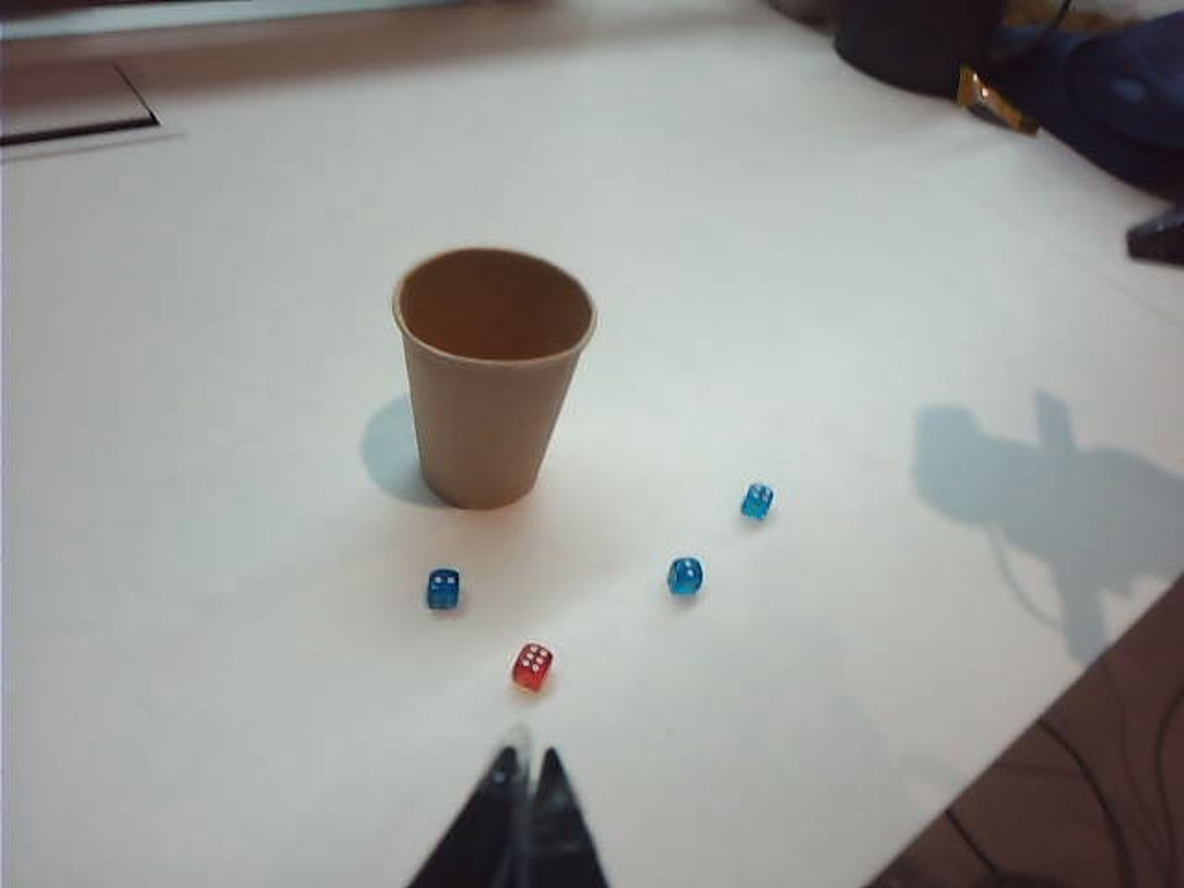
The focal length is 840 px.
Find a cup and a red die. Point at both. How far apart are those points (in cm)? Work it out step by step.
Cup: pixel (494, 322), depth ≈ 35.8 cm
Red die: pixel (531, 661), depth ≈ 30.5 cm
Offset across the image ≈ 13.2 cm
Depth offset = 35.8 - 30.5 = 5.3 cm
Straight-line distance = √(offset across the image² + depth offset²) = √(13.2² + 5.3²) = 14.2 cm
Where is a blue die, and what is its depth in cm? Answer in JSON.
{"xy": [441, 581], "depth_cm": 32.1}
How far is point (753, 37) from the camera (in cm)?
82.7
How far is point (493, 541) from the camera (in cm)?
35.3
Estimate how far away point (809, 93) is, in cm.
75.3
